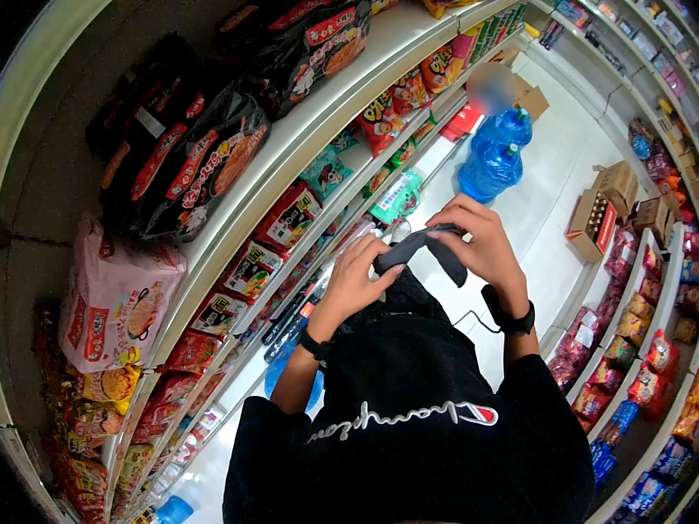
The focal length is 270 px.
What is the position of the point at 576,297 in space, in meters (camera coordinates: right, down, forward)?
(1.207, 0.192, 1.036)

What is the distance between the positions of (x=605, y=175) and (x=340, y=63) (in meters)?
1.747

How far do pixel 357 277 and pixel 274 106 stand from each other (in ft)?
0.867

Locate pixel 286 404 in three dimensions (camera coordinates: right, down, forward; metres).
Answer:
(-0.103, 0.230, 0.380)

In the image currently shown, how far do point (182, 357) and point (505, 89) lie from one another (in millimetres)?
1748

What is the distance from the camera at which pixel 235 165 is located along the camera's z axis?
0.310 metres

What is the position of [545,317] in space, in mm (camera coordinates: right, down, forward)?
(1190, 346, 1286)

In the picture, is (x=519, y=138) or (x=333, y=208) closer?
(x=333, y=208)

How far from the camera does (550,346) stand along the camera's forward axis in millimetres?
1037

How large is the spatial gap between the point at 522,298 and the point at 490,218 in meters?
0.119

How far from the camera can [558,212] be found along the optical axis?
1.173 m

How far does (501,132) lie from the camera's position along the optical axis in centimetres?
94.8

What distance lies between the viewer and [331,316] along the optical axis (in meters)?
0.384

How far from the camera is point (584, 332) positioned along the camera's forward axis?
0.890 m

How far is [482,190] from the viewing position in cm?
109.3

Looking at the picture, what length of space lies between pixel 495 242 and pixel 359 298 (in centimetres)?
20.2

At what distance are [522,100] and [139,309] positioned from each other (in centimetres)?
169.6

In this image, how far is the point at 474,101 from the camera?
105.6 cm

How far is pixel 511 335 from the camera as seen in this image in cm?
32.2
